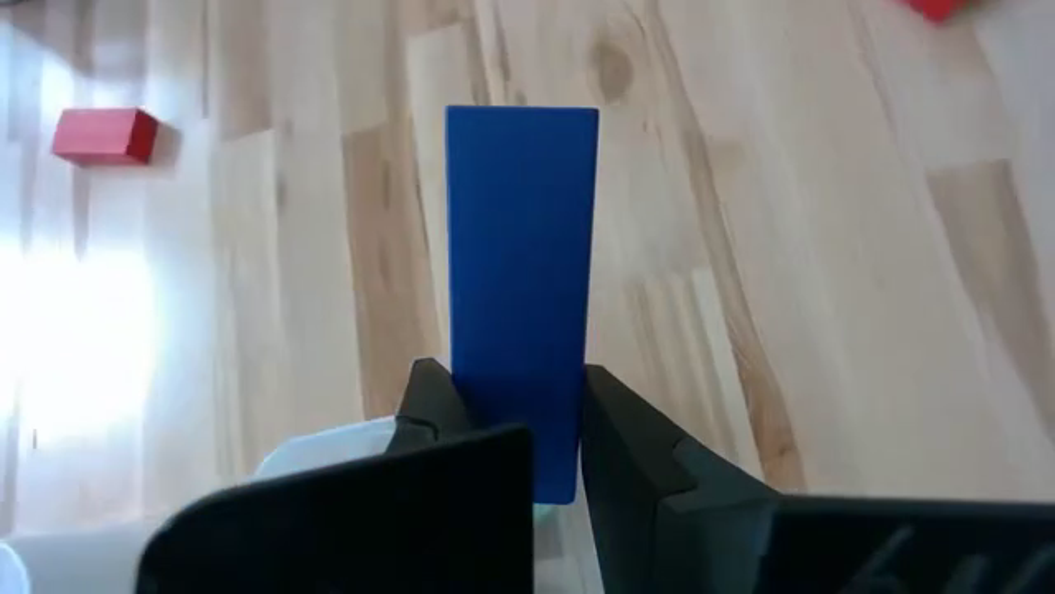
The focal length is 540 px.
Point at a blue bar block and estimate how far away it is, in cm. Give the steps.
Pixel: (521, 149)
Edge pixels: (450, 305), (586, 305)
Span in pixels = 586 − 450 = 136 px
Physical span ≈ 2.2 cm
Distance = focal length × physical span ÷ span in pixels = 540 × 2.2 ÷ 136 = 8.7 cm
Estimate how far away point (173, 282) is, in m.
0.301
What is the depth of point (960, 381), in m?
0.205
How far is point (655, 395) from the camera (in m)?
0.231
